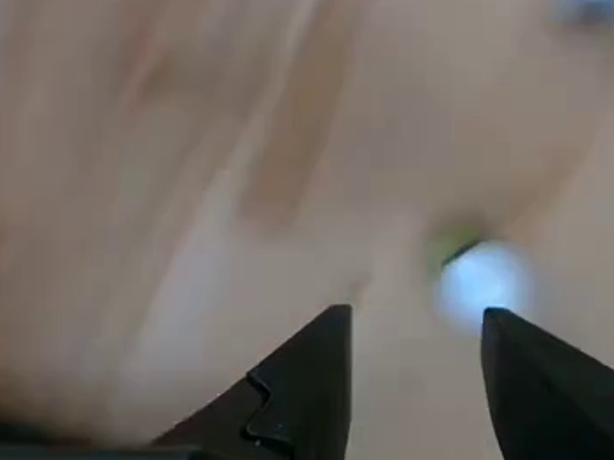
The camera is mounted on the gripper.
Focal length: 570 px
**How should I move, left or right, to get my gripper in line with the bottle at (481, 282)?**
For the bottle at (481, 282), it's right.

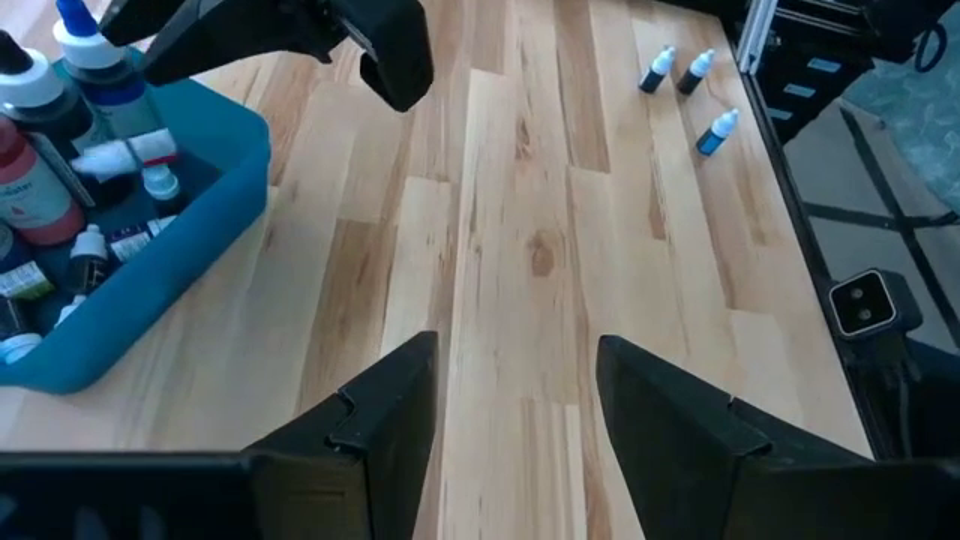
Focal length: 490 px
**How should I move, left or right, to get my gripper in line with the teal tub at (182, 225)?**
For the teal tub at (182, 225), it's left.

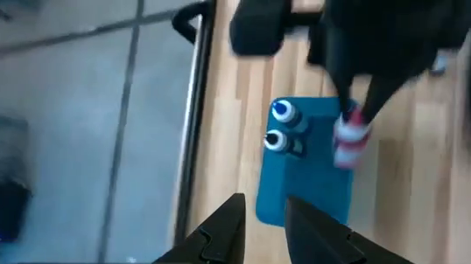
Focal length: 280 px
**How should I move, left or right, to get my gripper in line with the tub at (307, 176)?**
For the tub at (307, 176), it's right.

